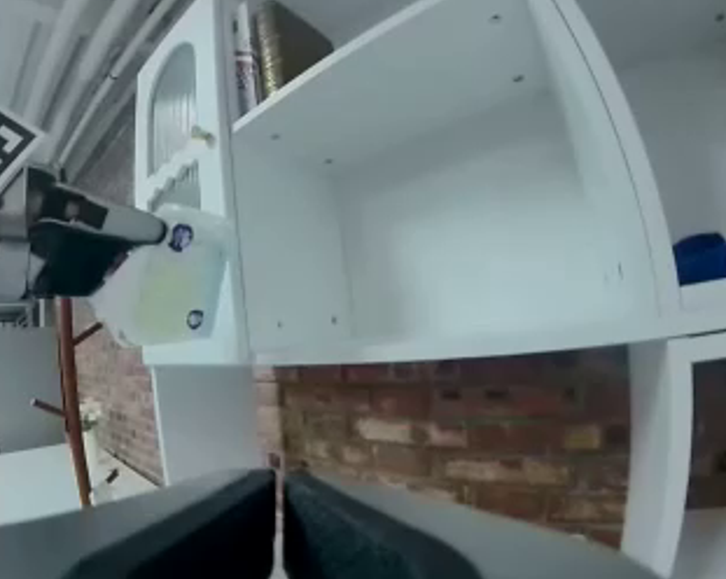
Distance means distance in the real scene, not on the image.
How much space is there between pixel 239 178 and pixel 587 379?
0.570 m

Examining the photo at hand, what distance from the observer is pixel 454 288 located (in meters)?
0.535

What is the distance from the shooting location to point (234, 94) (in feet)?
1.500

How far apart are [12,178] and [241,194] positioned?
287mm

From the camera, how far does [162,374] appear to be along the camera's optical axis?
22.27 inches

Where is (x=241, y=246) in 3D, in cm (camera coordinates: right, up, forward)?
(-15.3, 5.7, 43.0)

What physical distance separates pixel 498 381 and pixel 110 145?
2.060m

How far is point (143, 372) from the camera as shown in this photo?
1205mm

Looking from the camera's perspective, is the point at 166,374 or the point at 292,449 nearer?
the point at 166,374

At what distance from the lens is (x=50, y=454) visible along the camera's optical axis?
1.300 metres

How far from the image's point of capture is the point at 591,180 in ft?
1.140

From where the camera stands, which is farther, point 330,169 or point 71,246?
point 330,169

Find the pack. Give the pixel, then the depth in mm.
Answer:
[166, 278], 295 mm

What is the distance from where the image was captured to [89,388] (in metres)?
1.616

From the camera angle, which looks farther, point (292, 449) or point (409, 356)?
point (292, 449)

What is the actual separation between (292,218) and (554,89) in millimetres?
393

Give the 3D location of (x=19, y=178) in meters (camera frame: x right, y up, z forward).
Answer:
(-0.254, 0.089, 0.181)

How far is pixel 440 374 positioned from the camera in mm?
611
